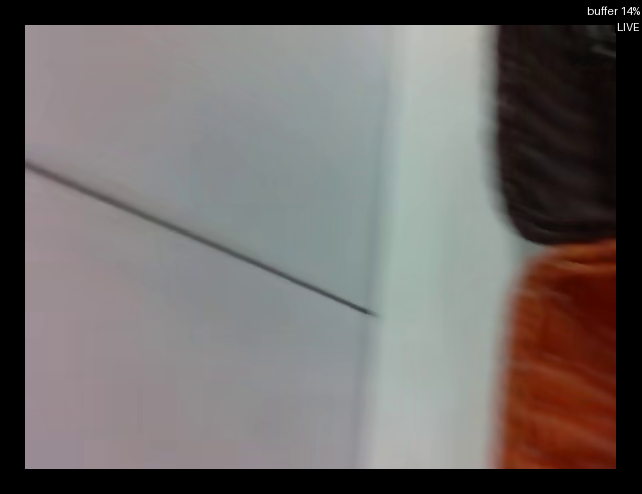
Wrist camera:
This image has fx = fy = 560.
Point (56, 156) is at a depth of 0.342 meters.
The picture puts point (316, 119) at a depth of 0.515 meters.
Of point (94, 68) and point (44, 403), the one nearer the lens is point (44, 403).
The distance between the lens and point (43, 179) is 0.333 meters.
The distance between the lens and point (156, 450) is 0.345 meters.
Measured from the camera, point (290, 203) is 0.473 meters away.
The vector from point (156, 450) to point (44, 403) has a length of 0.072 meters.
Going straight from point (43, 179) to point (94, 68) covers 0.085 meters.
